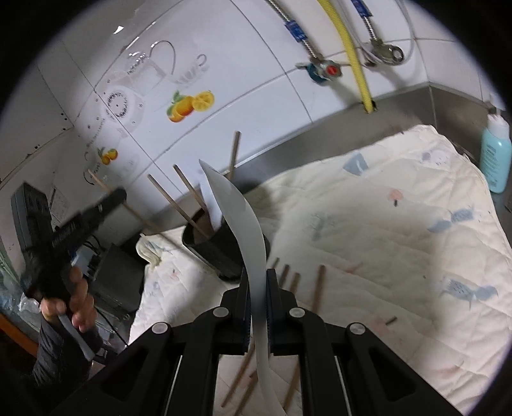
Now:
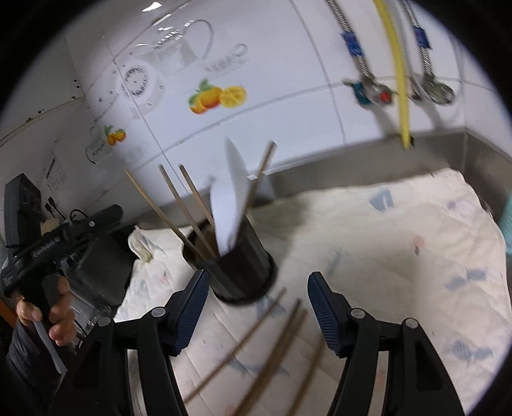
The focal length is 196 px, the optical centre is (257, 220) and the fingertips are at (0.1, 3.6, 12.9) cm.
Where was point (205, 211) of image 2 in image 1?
[200, 202]
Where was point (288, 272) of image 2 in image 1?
[279, 244]
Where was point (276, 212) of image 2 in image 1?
[261, 194]
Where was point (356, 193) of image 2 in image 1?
[331, 163]
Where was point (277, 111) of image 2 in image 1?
[244, 105]
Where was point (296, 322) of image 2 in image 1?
[289, 286]
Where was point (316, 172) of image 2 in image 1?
[290, 151]
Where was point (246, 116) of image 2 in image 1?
[218, 115]
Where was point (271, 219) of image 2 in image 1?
[259, 201]
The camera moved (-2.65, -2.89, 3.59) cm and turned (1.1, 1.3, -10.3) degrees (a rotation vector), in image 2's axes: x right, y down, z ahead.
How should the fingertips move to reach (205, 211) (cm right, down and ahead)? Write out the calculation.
In image 1: (200, 202)
Lens distortion: too large to triangulate
Estimated depth ≈ 29.5 cm
Right of the camera ≈ -8.0 cm
Down from the camera ≈ -1.5 cm
From the fingertips = (right, down, depth) - fingertips = (-8.0, -1.5, 29.5) - (0.1, 3.6, 12.9) = (-8.1, -5.1, 16.6) cm
Between the fingers? no
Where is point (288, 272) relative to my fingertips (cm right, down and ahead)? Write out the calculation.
In image 1: (279, 244)
Lens distortion: too large to triangulate
Estimated depth ≈ 29.5 cm
Right of the camera ≈ 4.8 cm
Down from the camera ≈ 8.1 cm
From the fingertips = (right, down, depth) - fingertips = (4.8, 8.1, 29.5) - (0.1, 3.6, 12.9) = (4.7, 4.5, 16.6) cm
Between the fingers? no
